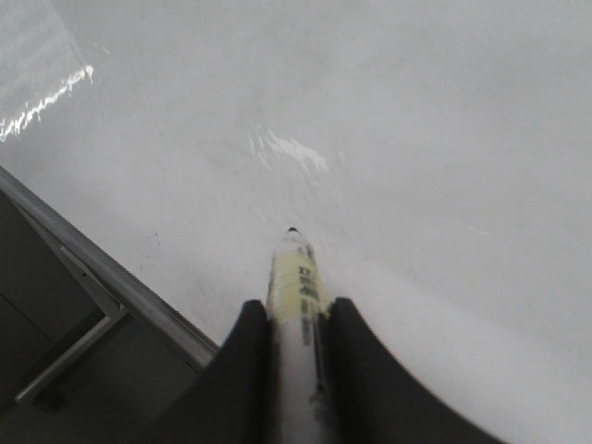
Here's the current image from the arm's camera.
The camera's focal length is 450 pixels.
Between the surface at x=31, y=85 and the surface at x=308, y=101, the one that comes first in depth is the surface at x=308, y=101.
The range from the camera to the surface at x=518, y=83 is 211 millimetres.
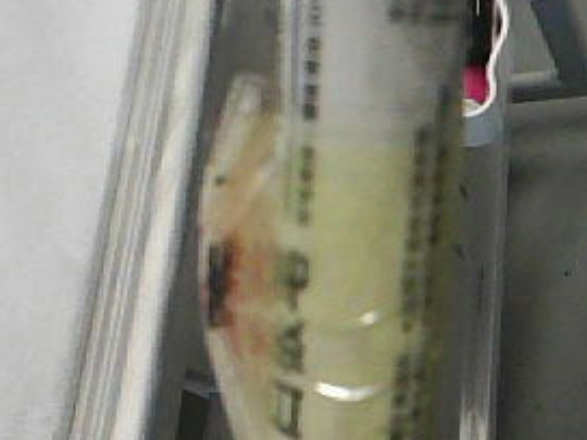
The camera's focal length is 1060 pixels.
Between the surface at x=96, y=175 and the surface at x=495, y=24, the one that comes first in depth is the surface at x=96, y=175.
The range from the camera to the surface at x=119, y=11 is 265 millimetres.
